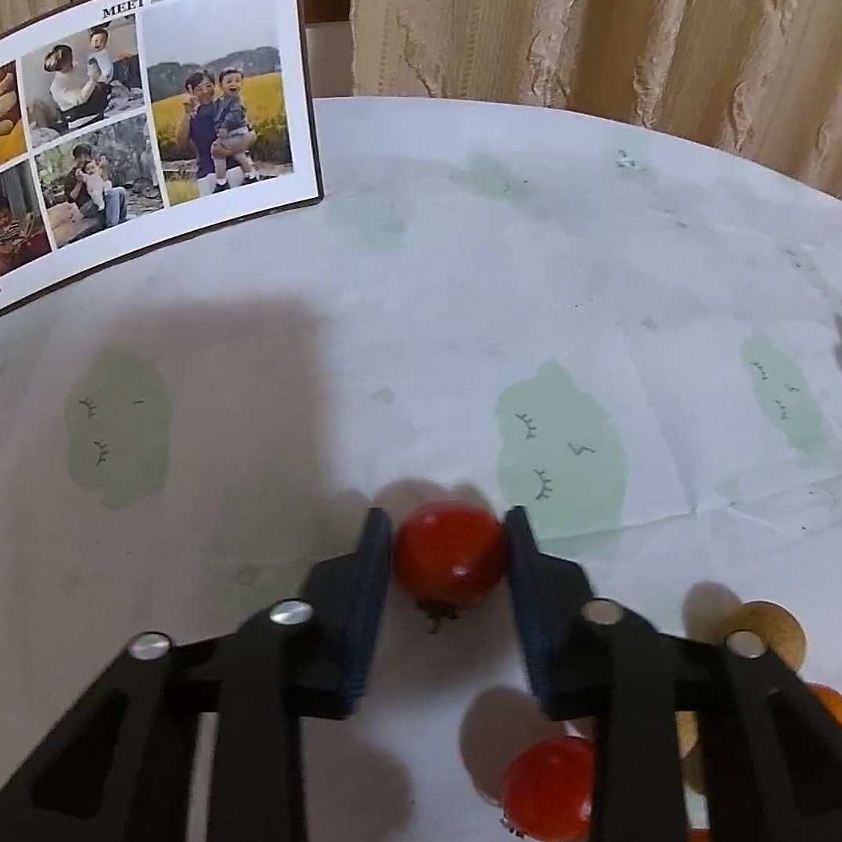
- For the photo board seen at 76,156 and the red round fruit seen at 451,555, which is farther from the camera?
- the photo board
- Measure the straight-line distance from the red round fruit seen at 451,555 to the photo board seen at 76,156.
- 243 millimeters
- What does the red round fruit seen at 451,555 measure across?
- 29 millimeters
